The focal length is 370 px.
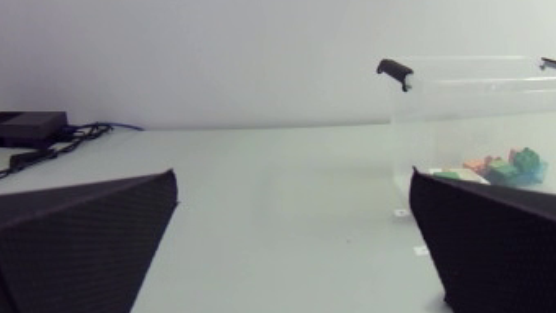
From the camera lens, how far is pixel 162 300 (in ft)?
1.075

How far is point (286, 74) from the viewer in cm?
77.3

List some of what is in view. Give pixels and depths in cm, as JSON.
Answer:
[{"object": "container", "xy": [488, 113], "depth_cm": 36.0}]

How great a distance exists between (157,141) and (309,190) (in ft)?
1.226

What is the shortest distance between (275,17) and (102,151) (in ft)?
1.486

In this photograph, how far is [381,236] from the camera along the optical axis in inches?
16.30

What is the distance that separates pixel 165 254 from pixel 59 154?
43.1 centimetres

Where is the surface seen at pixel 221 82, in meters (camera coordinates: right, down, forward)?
(-0.122, -0.156, 0.781)

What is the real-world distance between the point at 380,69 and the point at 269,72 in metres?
0.344

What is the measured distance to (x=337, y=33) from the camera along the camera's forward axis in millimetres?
737

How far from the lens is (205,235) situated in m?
0.435

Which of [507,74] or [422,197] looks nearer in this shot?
[422,197]

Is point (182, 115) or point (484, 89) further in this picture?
point (182, 115)

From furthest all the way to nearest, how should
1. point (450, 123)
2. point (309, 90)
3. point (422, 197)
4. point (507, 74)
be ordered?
point (309, 90)
point (507, 74)
point (450, 123)
point (422, 197)

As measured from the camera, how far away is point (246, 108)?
2.637 feet

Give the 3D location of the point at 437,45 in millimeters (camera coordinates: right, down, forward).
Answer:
(357, -238, 744)

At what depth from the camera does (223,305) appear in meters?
0.324

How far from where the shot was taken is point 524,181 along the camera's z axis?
404 millimetres
